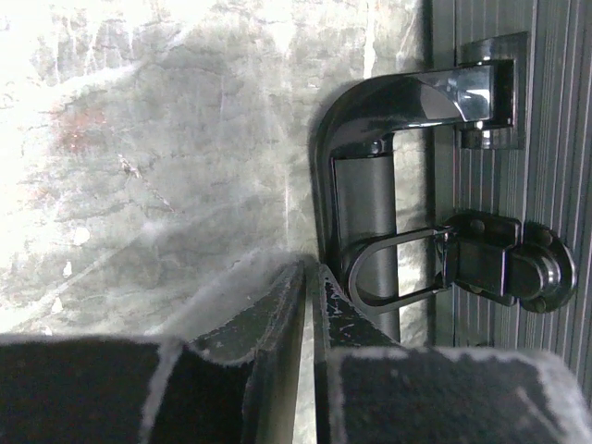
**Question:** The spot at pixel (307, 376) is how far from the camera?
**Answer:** Approximately 166 mm.

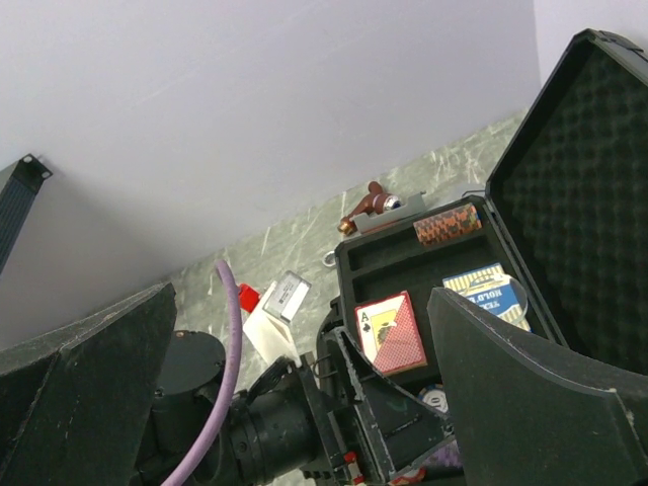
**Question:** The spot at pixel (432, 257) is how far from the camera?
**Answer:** Approximately 553 mm.

